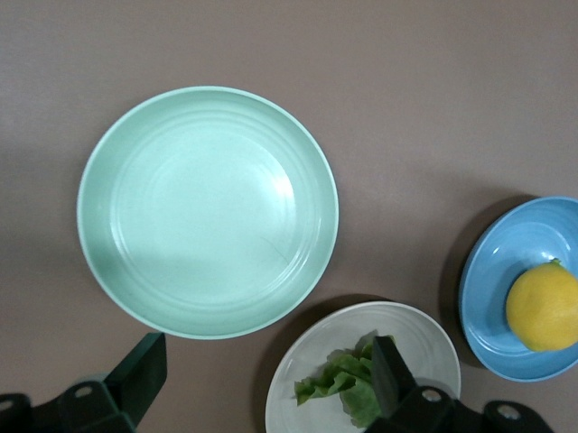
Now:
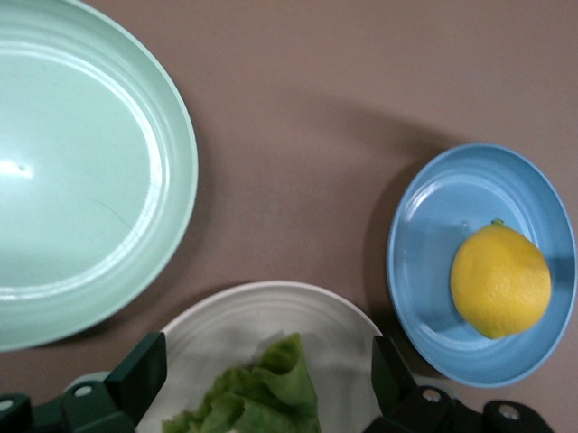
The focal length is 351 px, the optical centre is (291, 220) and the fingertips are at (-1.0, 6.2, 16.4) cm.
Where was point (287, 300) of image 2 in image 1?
[385, 311]
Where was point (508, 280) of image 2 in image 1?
[555, 314]
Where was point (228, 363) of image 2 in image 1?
[339, 348]
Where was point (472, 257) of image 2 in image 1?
[529, 290]
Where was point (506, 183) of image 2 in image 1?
[569, 225]
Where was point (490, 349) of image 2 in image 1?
[528, 353]
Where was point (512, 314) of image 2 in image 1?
[553, 339]
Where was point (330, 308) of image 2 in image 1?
[414, 319]
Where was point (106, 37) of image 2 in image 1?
[276, 119]
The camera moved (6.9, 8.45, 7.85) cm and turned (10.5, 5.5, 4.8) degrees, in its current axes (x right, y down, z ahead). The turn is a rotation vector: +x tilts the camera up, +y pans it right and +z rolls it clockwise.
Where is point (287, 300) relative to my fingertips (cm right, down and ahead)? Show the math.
Match in image 1: (385, 311)
Lens distortion: small
Without the rotation = (385, 311) rotated by (-10.5, -5.5, -4.8) degrees = (365, 373)
Disparity in x = 365 - 287 = 78 px
Pixels from centre = 365 - 291 = 74 px
Depth = (focal length * move right - pixels from centre * move ahead) / disparity = (351 * 6.9 - 74 * 7.85) / 78 = (2421.9 - 580.9) / 78 = 1841 / 78 = 23.6 cm
Right of the camera = (x - centre x) * depth / focal length = (287 - 291) * 23.6 / 351 = -0.3 cm
Down from the camera = (y - centre y) * depth / focal length = (300 - 220) * 23.6 / 351 = 5.4 cm
From the fingertips = (right, down, depth) - fingertips = (-0.3, 5.4, 23.6) - (-1.0, 6.2, 16.4) = (0.7, -0.8, 7.2) cm
If I closed now, would that point be between the fingertips? no
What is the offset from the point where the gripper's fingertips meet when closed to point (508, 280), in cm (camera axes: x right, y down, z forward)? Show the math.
Match in image 1: (555, 314)
Lens distortion: small
Without the rotation = (555, 314) rotated by (-10.5, -5.5, -4.8) degrees = (529, 357)
Disparity in y = 357 - 280 = 77 px
Pixels from centre = 357 - 220 = 137 px
Depth = (focal length * move down - pixels from centre * move ahead) / disparity = (351 * 8.45 - 137 * 7.85) / 77 = (2965.95 - 1075.45) / 77 = 1890.5 / 77 = 24.6 cm
Right of the camera: about 15.4 cm
Down from the camera: about 4.2 cm
From the fingertips = (right, down, depth) - fingertips = (15.4, 4.2, 24.6) - (-1.0, 6.2, 16.4) = (16.4, -2.0, 8.2) cm
If I closed now, would that point be between the fingertips? no
